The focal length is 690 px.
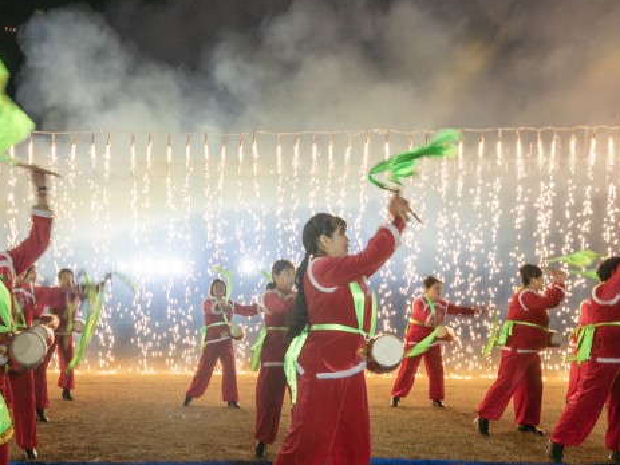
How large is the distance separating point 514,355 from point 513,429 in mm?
811

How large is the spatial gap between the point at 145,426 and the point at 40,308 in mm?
1706

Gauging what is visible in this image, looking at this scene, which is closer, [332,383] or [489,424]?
[332,383]

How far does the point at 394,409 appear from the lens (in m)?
8.58

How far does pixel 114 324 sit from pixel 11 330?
14477 millimetres

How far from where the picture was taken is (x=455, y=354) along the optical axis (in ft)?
60.5

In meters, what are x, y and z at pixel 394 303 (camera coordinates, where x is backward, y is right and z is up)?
(-16.11, 1.99, -1.68)

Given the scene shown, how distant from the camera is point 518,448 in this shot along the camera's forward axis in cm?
600

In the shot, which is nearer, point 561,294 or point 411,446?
point 411,446

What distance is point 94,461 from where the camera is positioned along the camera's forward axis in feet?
16.2

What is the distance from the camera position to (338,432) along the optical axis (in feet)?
10.8

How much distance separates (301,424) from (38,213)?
1574 mm

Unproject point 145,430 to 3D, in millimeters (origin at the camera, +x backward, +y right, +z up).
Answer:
(-6557, -1578, -1907)

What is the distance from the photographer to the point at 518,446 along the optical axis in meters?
6.07

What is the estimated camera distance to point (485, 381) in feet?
46.1

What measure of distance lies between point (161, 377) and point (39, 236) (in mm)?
10850

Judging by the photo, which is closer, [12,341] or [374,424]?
[12,341]

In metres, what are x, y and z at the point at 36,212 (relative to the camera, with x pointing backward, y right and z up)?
(-3.28, -1.28, 0.09)

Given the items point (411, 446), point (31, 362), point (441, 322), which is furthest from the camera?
point (441, 322)

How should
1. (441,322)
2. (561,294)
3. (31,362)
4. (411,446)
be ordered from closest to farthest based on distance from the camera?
1. (31,362)
2. (411,446)
3. (561,294)
4. (441,322)

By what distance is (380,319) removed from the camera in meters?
17.4

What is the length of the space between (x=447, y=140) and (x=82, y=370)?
13.1 meters

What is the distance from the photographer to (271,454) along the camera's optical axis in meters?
5.47
